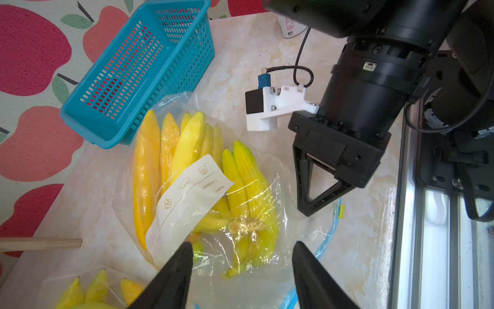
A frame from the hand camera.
Q: Robot, how far forward along the approach axis is the white bottle at (292, 28) from your fingertips, in centimetres?
A: 37.0 centimeters
Q: Which way should you move, and how far in each direction, so you point directly at the white bottle at (292, 28), in centimetres?
A: right by 10.2 centimeters, then up by 14.0 centimeters
Q: State the lateral offset of the yellow banana at (146, 155) with respect to the gripper tips. Measure in centimetres.
A: left by 12.4 centimeters
